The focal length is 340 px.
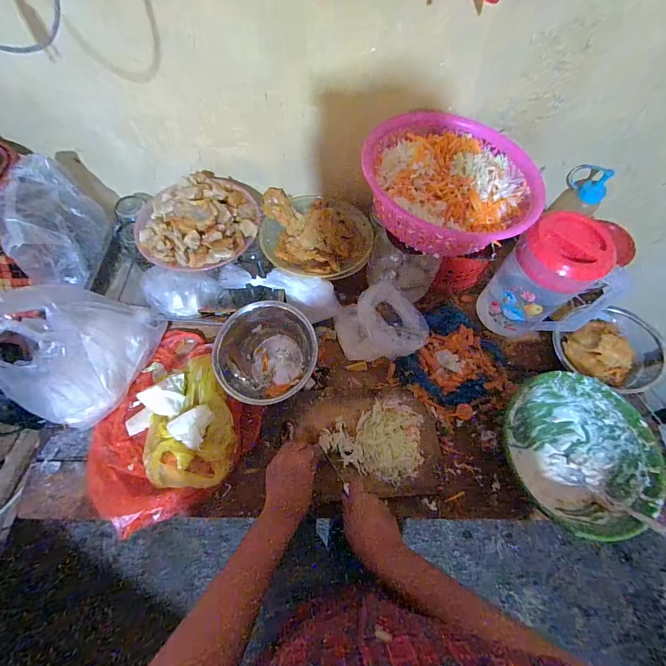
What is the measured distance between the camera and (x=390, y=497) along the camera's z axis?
1.774ft

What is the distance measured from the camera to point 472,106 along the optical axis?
55.3cm

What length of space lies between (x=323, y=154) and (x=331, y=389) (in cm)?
44.1

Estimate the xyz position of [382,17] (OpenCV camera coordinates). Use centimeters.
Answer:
(6.6, -42.4, 45.8)

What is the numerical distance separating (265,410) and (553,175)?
700mm

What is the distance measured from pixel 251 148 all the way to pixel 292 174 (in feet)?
0.299

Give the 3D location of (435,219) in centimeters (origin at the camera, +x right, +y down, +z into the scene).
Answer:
(13.7, -15.3, 45.7)

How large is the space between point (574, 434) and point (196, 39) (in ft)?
2.946

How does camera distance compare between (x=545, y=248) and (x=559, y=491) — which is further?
(x=559, y=491)

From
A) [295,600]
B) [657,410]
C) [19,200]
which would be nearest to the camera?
[295,600]

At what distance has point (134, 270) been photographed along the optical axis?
74.4 cm

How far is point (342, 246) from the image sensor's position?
62.8cm

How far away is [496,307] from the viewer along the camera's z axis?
63.2 cm

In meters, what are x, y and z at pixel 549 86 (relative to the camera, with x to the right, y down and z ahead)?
(0.328, -0.374, 0.517)

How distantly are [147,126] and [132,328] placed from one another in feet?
1.215

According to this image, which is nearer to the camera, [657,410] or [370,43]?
[370,43]

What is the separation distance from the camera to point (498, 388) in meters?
0.633

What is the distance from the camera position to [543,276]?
51.8 cm

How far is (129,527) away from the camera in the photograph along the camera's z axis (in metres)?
0.494

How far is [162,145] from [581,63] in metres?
0.705

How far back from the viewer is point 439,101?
21.79 inches

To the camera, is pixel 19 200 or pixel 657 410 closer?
pixel 19 200

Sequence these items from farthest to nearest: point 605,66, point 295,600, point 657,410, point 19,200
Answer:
point 657,410 > point 19,200 > point 605,66 > point 295,600
